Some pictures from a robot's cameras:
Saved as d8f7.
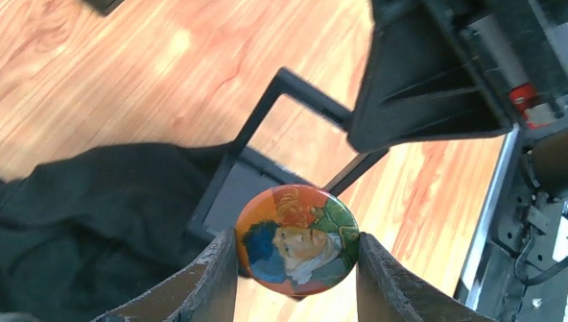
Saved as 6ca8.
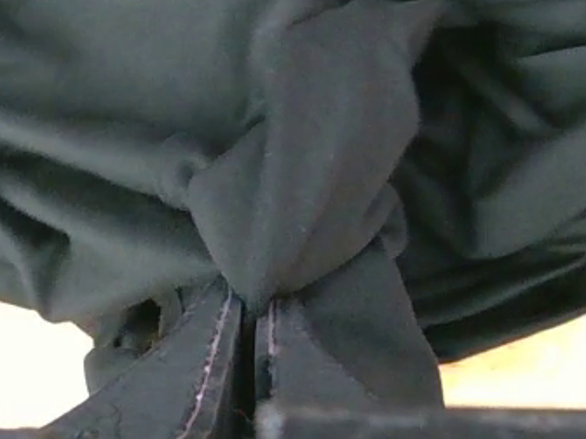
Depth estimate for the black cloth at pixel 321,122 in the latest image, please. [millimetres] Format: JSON {"result_mm": 140}
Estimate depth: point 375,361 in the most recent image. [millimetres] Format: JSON {"result_mm": 135}
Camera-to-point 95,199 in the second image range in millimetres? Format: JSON {"result_mm": 183}
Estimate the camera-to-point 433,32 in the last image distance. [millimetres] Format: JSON {"result_mm": 193}
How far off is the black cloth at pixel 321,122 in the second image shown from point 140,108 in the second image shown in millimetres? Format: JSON {"result_mm": 67}
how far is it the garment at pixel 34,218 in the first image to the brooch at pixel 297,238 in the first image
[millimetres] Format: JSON {"result_mm": 132}
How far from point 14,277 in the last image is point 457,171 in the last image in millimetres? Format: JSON {"result_mm": 124}
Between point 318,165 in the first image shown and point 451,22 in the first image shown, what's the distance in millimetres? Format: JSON {"result_mm": 205}
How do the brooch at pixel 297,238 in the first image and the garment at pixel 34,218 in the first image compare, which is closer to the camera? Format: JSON {"result": "brooch"}
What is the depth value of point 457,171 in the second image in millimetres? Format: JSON {"result_mm": 194}
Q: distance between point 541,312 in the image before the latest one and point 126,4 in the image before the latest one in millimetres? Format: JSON {"result_mm": 430}
